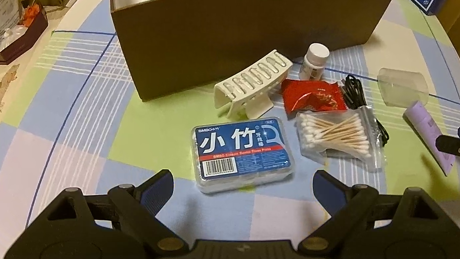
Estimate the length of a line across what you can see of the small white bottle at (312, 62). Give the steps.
Actual size ≈ 2.5 cm
Endpoints: (303, 59), (324, 66)
Size in pixels = √((324 − 303)² + (66 − 59)²) = 22 px
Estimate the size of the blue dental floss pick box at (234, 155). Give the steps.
Actual size ≈ 8.2 cm
Endpoints: (194, 161), (288, 147)
Size in pixels = √((288 − 194)² + (161 − 147)²) = 95 px
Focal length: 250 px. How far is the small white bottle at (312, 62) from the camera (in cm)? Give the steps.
Distance from the camera = focal length × actual size / size in pixels = 250 × 2.5 / 22 = 28.4 cm
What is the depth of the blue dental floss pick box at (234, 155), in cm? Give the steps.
Distance from the camera = focal length × actual size / size in pixels = 250 × 8.2 / 95 = 21.6 cm
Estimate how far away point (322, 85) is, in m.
0.260
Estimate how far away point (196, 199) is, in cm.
20.8
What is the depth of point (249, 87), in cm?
22.8
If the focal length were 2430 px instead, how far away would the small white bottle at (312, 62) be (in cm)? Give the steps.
Distance from the camera = focal length × actual size / size in pixels = 2430 × 2.5 / 22 = 276.1 cm
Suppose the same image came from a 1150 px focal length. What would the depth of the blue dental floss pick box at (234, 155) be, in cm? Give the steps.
Distance from the camera = focal length × actual size / size in pixels = 1150 × 8.2 / 95 = 99.3 cm
